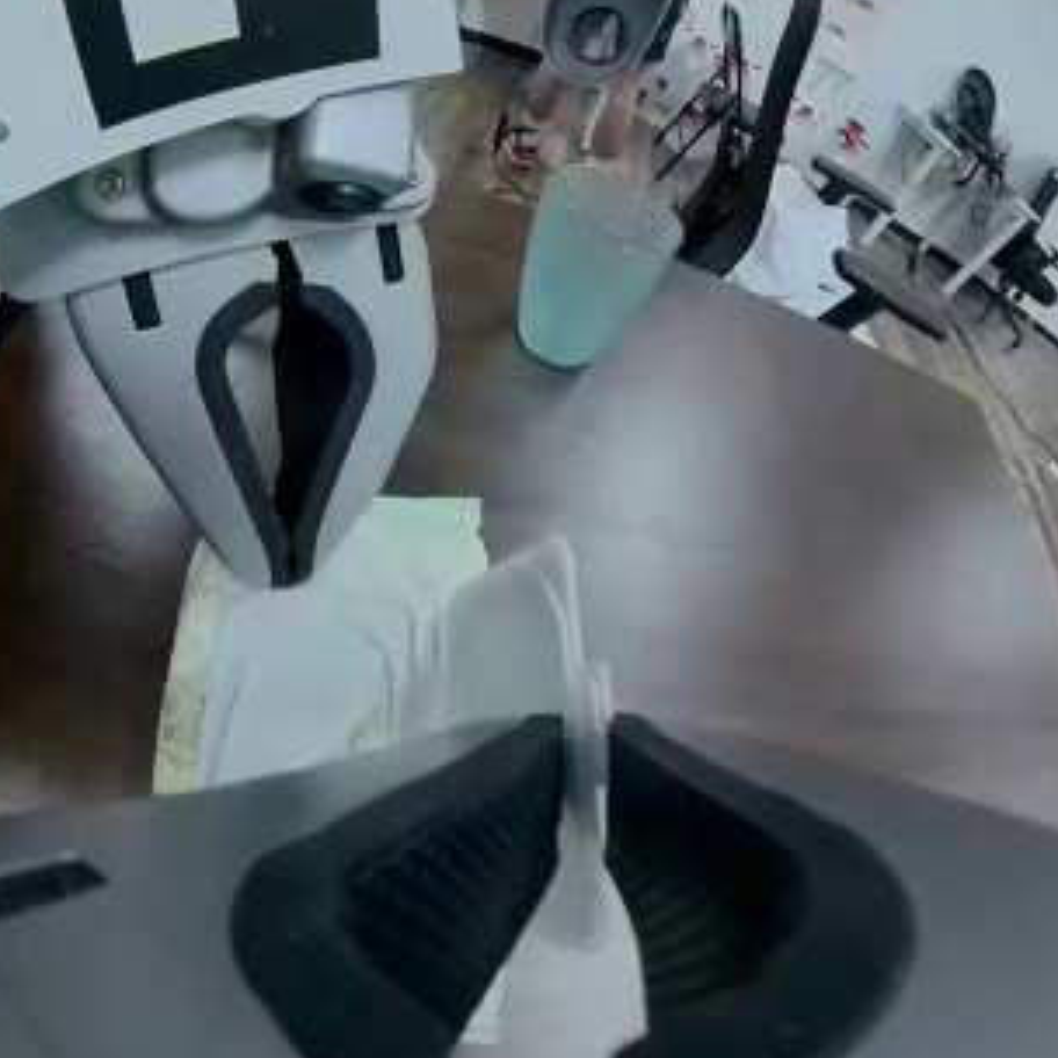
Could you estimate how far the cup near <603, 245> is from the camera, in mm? 249 millimeters
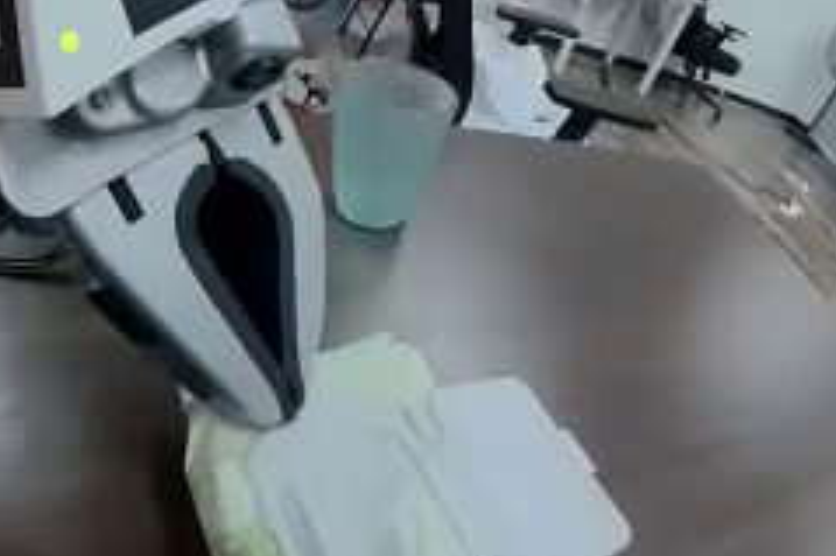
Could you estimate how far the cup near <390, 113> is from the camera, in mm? 309 millimeters
